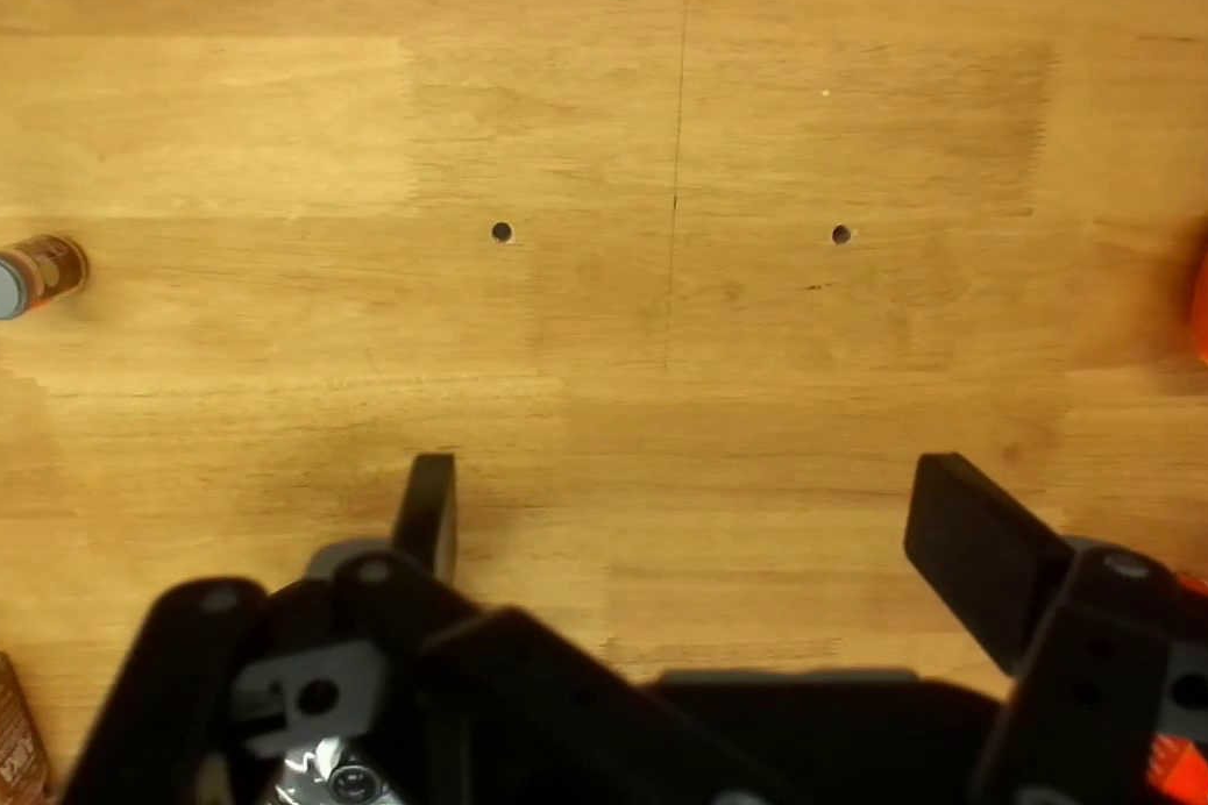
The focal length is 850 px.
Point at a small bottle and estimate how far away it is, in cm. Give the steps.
Position in the image: (25, 277)
Edge pixels: (13, 245), (32, 308)
Apparent size = sqrt((32 - 13)^2 + (308 - 245)^2) = 66 px
True size: about 2.8 cm
Distance from the camera = focal length * true size / apparent size = 850 * 2.8 / 66 = 36.1 cm
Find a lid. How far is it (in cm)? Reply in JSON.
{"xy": [320, 770], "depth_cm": 39.9}
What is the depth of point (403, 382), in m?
0.422
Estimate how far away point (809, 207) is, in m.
0.399
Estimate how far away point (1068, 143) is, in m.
0.392
